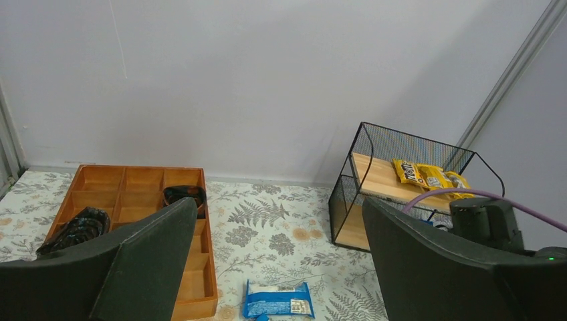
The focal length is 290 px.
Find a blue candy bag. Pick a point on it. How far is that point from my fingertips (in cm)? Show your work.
Where the fingertips would meet: at (280, 200), depth ≈ 14.9 cm
Blue candy bag: at (274, 300), depth ≈ 49.1 cm
Forward = object depth - fingertip depth = 49.1 - 14.9 = 34.2 cm
Right of the fingertips ≈ -1.6 cm
Down from the fingertips ≈ 21.6 cm
Distance = √(forward² + right² + down²) = √(34.2² + (-1.6)² + 21.6²) = 40.5 cm
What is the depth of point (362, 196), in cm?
63.0
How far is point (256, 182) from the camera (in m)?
0.793
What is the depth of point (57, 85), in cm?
57.1
